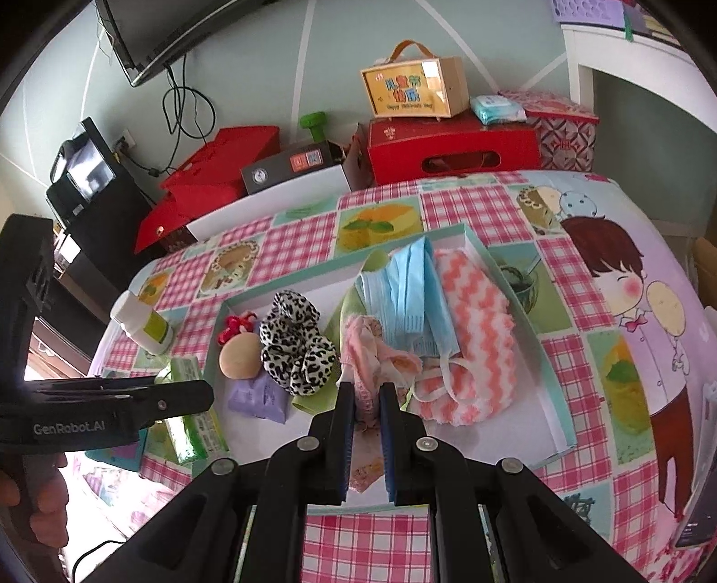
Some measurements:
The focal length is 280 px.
Question: Work out how far point <372, 474> is from the camera's viewpoint. No need to be exact.
Answer: 0.10 m

Question: Work out how far point <289, 184> is from the camera's viewpoint. No need to be exact.
Answer: 0.49 m

Question: Work out how far point <327, 334> is from the camera's viewpoint. No need to be exact.
Answer: 0.24 m

Question: Work out how far point <436, 152> is from the camera's viewpoint. No need to be exact.
Answer: 0.45 m

Question: Work out how far point <298, 427> is from the camera's viewpoint. No need to be exact.
Answer: 0.21 m

Question: Work out how far point <509, 324> is from the camera's viewpoint. No need to be exact.
Answer: 0.16 m

Question: Say whether point <290, 347> is located less than 0.09 m from the camera that shot this.
Answer: No

Question: What is the distance between point <327, 334> and point <298, 427>, measured point to point? No need to be exact.
Answer: 0.08 m

